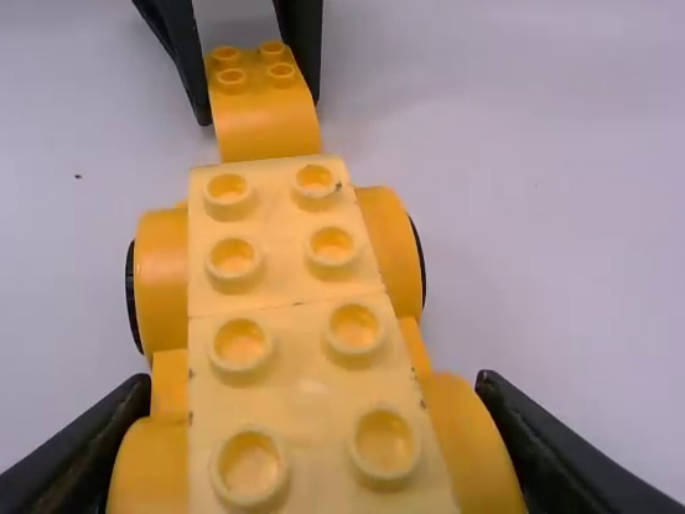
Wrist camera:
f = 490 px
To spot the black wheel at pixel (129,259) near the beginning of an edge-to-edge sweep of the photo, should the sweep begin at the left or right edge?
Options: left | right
left
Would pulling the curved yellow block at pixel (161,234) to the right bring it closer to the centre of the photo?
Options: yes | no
yes
